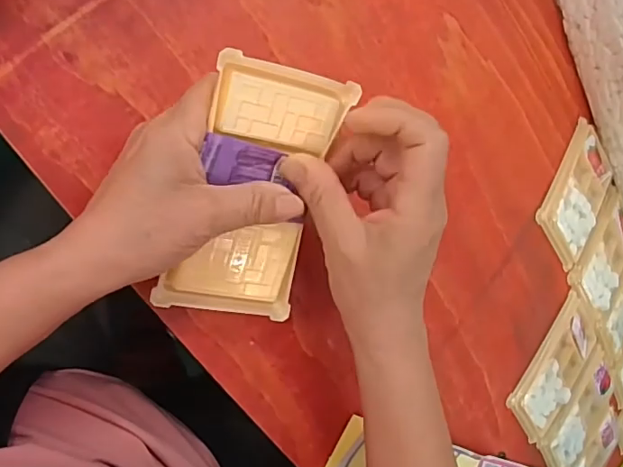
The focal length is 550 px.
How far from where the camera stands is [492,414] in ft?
1.54

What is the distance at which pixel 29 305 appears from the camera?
22.9 cm

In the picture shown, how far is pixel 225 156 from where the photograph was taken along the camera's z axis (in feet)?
0.88

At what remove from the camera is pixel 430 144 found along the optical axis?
259 millimetres

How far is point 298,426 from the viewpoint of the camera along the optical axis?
14.31 inches

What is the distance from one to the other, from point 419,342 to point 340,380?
0.10 metres

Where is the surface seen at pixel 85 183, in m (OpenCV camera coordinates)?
(-0.126, -0.029, 0.290)

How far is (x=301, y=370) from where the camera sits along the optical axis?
0.36 meters

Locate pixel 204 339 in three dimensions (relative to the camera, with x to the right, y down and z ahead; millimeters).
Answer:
(-65, 65, 329)

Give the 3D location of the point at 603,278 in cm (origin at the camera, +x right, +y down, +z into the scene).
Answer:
(31.9, 4.5, 53.3)

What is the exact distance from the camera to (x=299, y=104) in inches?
10.82

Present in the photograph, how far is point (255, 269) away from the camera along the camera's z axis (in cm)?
30.4

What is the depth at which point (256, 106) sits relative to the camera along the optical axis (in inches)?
10.45
